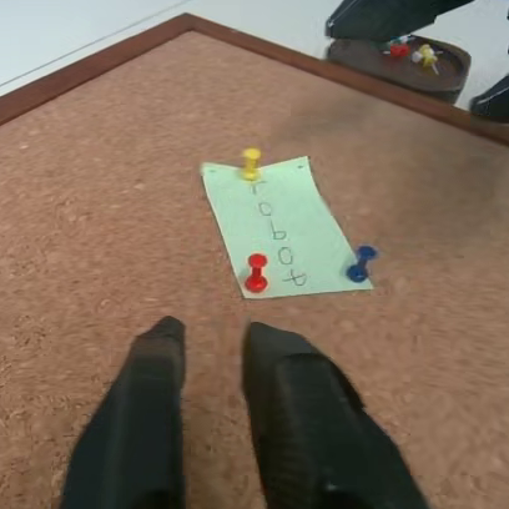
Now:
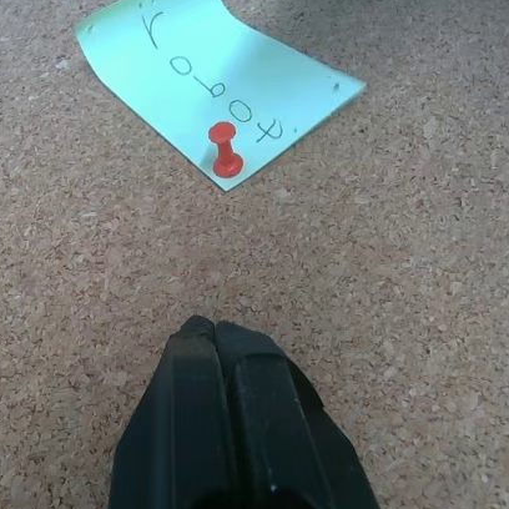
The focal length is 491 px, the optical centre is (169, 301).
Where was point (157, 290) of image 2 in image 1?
[197, 362]
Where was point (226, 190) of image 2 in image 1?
[252, 300]
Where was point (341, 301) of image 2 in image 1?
hidden
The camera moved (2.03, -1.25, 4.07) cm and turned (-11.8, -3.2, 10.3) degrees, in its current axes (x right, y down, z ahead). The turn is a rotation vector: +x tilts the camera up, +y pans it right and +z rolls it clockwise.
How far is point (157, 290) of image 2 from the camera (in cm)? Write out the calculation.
Same point in image 1: (197, 362)
Lens distortion: small
With the camera's turn undone = (197, 362) rotated by (11.8, 3.2, -10.3) degrees = (226, 253)
Shift in x = 226 - 157 = 69 px
Pixels from centre = 226 - 169 = 57 px
Depth = (focal length * move right - pixels from centre * move ahead) / shift = (491 * 2.03 - 57 * 4.07) / 69 = (996.73 - 231.99) / 69 = 764.74 / 69 = 11.1 cm
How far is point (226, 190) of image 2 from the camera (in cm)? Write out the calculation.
Same point in image 1: (252, 300)
Lens distortion: small
With the camera's turn undone = (252, 300) rotated by (11.8, 3.2, -10.3) degrees = (272, 179)
Shift in x = 272 - 226 = 46 px
Pixels from centre = 272 - 169 = 103 px
Depth = (focal length * move right - pixels from centre * move ahead) / shift = (491 * 2.03 - 103 * 4.07) / 46 = (996.73 - 419.21) / 46 = 577.52 / 46 = 12.6 cm
